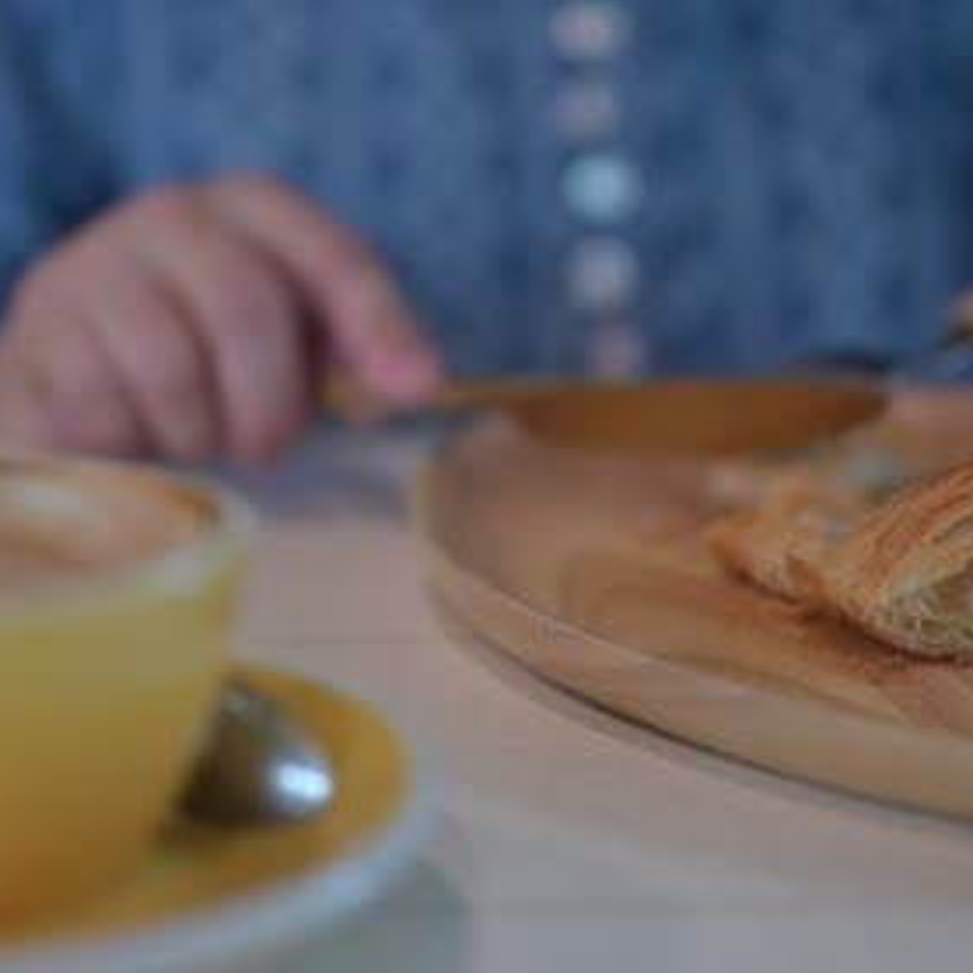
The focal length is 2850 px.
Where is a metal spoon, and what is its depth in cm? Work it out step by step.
Pixel: (257, 764)
Endpoints: (204, 740), (330, 799)
Apparent size = √((330 - 204)² + (799 - 740)²) = 139 px
Actual size ≈ 2.7 cm
Depth = focal length × actual size / apparent size = 2850 × 2.7 / 139 = 55.4 cm
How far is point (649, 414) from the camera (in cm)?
87.5
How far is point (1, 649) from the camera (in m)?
0.487
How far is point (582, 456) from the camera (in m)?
0.880
